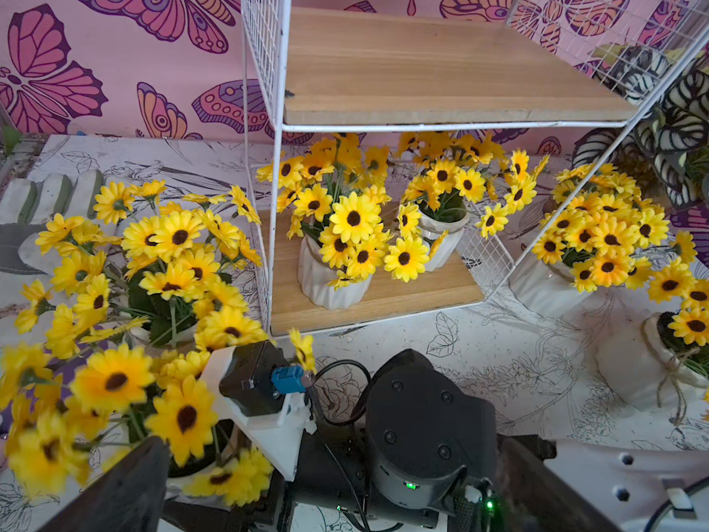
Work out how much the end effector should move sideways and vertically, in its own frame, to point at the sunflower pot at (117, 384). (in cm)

left by 11.9 centimeters, down by 4.7 centimeters

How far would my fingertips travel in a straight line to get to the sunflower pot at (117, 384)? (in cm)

around 14.8 centimeters

